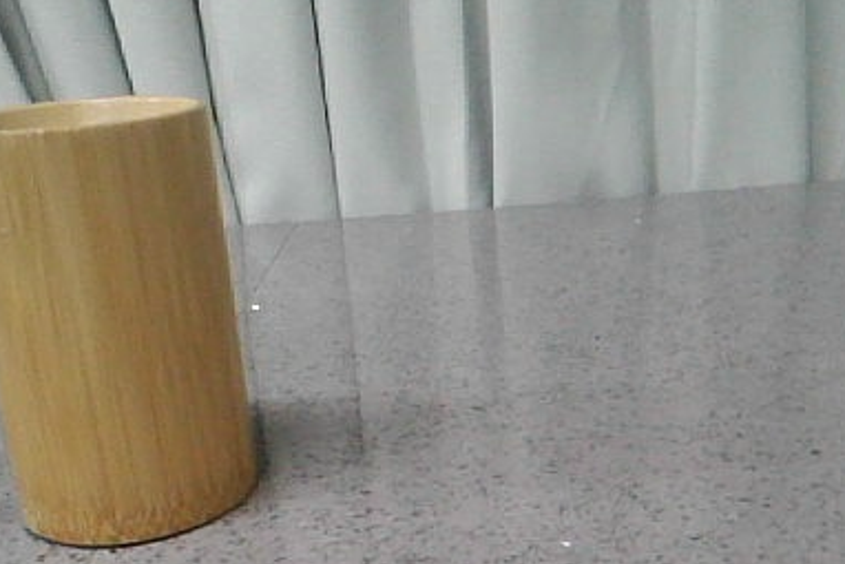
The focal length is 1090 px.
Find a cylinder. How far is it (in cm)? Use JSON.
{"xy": [89, 217], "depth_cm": 30.9}
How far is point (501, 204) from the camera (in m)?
0.76
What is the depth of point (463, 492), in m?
0.36
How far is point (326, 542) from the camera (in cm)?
34.0
